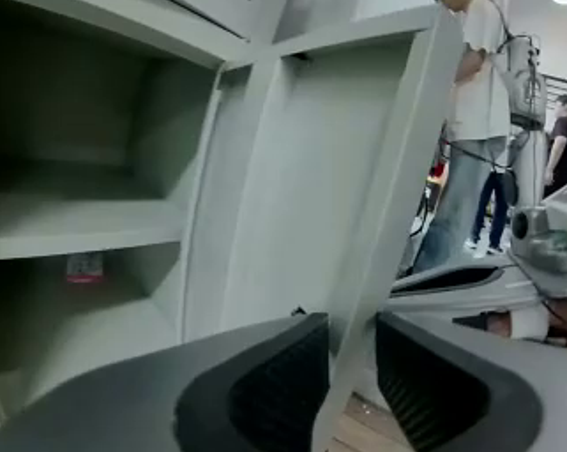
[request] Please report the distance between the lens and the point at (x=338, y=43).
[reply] Roughly 0.120 metres from the viewpoint.
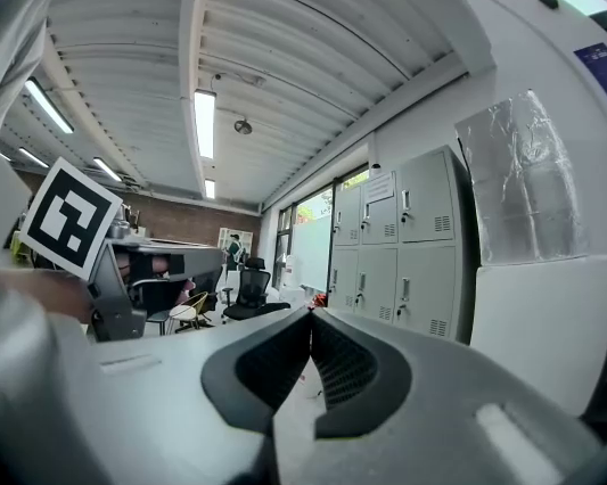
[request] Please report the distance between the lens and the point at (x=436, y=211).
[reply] Roughly 0.639 metres from the viewpoint.
